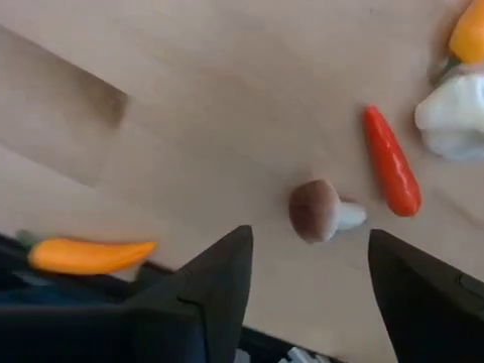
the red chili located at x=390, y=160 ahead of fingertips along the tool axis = 3.8 centimeters
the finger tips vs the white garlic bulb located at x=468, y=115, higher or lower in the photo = Lower
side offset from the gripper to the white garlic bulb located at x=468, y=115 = Right 5.9 centimeters
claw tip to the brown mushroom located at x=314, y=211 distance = 2.6 centimeters
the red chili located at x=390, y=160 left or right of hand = Right
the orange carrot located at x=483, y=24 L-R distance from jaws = Right 6.1 centimeters
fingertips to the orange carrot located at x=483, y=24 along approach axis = 3.2 centimeters
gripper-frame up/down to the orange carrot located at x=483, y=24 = Up 6.8 centimeters
